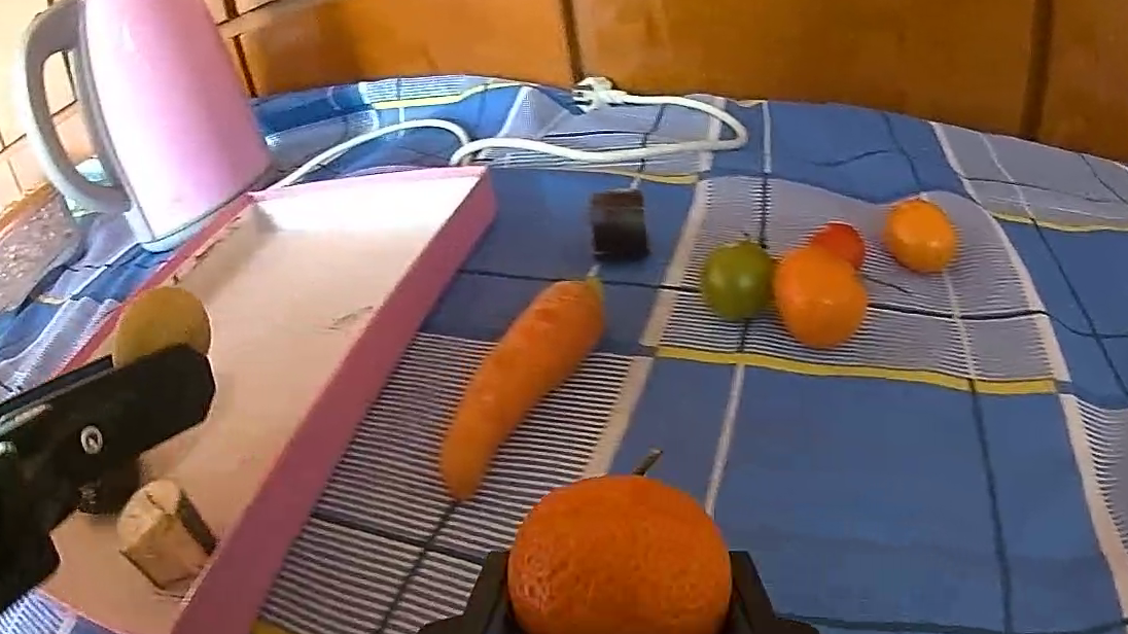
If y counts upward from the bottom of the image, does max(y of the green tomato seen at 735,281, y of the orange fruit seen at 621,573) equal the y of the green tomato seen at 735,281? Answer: yes
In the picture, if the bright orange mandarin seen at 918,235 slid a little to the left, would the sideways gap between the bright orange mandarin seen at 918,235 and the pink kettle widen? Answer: no
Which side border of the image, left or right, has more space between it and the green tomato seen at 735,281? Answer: left
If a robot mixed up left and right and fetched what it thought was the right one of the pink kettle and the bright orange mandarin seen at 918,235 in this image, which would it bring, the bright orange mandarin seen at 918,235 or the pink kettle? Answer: the pink kettle
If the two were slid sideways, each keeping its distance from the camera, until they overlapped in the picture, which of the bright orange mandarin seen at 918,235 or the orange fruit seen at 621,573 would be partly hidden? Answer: the bright orange mandarin
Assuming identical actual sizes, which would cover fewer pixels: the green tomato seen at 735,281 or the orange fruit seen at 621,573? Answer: the green tomato
